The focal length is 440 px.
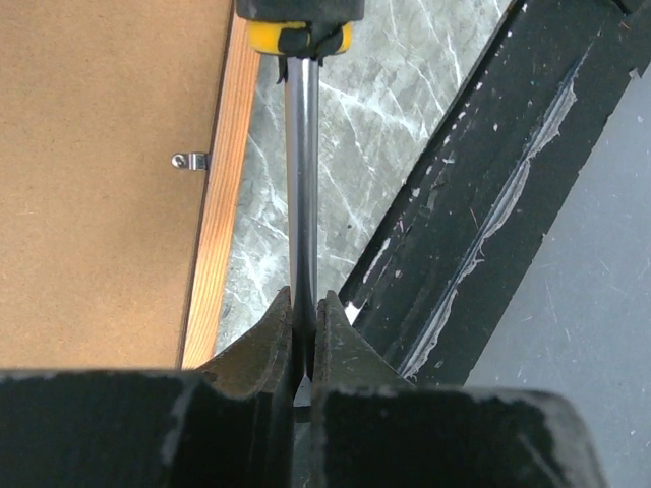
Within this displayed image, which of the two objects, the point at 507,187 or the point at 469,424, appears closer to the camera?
the point at 469,424

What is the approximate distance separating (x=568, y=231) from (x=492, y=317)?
9.2 cm

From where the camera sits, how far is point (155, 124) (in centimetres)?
20.2

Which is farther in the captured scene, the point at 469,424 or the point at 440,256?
the point at 440,256

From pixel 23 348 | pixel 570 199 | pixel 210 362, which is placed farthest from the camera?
pixel 570 199

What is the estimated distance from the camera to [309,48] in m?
0.09

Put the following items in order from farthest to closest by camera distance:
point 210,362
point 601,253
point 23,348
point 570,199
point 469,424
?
1. point 601,253
2. point 570,199
3. point 23,348
4. point 210,362
5. point 469,424

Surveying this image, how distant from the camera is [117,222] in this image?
20.4 centimetres

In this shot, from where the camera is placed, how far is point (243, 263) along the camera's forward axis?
240mm

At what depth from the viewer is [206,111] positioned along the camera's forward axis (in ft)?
0.69

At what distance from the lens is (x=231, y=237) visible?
236 mm

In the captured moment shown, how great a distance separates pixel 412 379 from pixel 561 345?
0.15 meters

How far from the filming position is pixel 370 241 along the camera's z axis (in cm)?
27.2

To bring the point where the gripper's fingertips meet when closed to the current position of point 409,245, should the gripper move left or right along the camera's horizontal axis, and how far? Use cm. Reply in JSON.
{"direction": "right", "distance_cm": 5.8}

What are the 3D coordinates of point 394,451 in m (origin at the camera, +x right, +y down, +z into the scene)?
(0.005, 0.015, 0.031)

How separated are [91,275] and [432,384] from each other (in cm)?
22.4

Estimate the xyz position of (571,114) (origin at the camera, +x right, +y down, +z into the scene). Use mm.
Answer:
(176, -93, 309)

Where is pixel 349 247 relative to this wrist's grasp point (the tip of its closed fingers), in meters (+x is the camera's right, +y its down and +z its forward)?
(0.019, -0.016, 0.115)

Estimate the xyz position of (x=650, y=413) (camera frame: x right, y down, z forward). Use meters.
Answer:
(0.323, 0.168, 0.426)

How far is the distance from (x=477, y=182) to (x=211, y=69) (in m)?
0.18

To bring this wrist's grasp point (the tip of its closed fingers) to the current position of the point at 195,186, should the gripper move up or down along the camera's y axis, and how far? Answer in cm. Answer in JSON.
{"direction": "up", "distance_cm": 4.6}

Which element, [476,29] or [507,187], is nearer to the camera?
[476,29]

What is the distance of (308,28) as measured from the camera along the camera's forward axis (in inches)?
3.46

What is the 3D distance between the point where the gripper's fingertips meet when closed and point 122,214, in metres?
0.11

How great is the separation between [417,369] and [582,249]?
0.17 meters

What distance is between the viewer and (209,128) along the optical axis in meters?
0.21

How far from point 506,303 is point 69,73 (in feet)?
0.98
